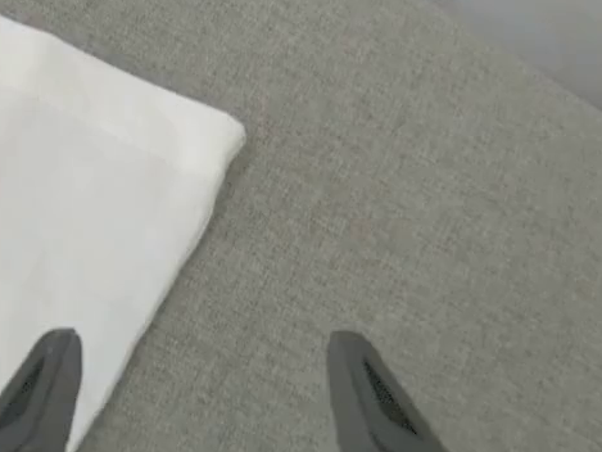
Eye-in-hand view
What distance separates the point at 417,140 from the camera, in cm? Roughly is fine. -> 22
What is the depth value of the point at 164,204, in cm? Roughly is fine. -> 18
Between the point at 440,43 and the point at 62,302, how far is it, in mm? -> 160
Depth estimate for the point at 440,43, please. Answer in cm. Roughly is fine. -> 24
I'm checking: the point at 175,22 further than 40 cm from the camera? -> no
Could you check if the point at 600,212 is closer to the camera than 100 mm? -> no
